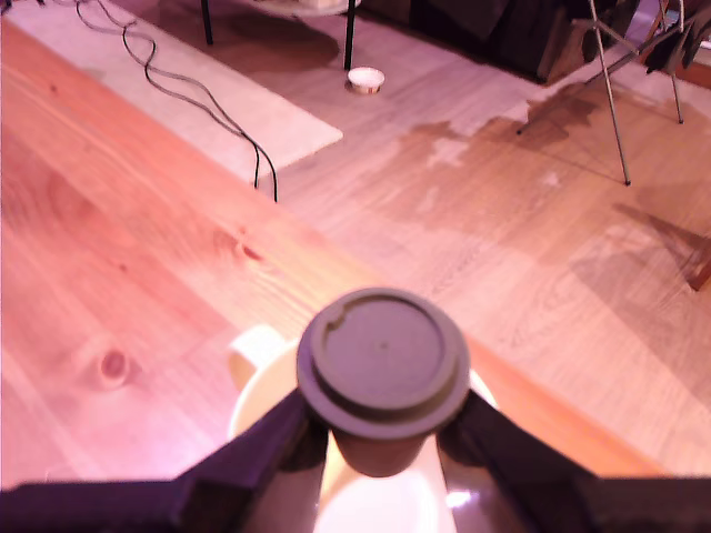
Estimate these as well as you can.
Camera-to-point (442, 512) range, in centimetres? Return JSON.
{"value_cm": 20}
Tell me the distance between the camera and the coffee cup at pixel (261, 383). Answer in centimetres. Return JSON.
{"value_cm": 16}
Distance of the coffee capsule at pixel (383, 364) relative to the coffee cup at pixel (261, 383), in centimetres? Return JSON.
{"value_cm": 7}
camera to the coffee capsule at pixel (383, 364) distance pls
Answer in centimetres. Return JSON.
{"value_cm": 10}
Give me the depth of point (648, 93). Answer in centimetres. Return JSON.
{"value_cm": 215}
What's the depth to point (533, 137), in centimetres? Return JSON.
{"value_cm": 183}
